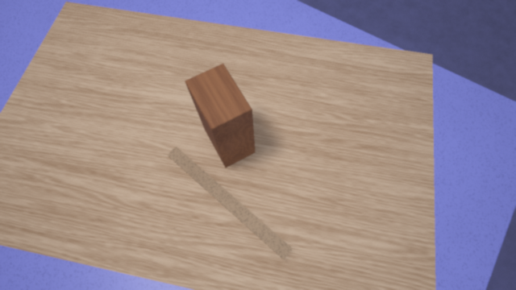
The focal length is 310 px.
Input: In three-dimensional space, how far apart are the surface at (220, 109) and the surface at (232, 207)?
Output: 15 cm
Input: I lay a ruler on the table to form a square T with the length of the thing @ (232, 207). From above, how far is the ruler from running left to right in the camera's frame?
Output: 46 degrees
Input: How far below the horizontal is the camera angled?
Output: 67 degrees
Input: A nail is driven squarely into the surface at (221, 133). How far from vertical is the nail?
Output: 90 degrees
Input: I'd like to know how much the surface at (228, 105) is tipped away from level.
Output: 0 degrees
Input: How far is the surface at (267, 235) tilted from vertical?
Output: 90 degrees
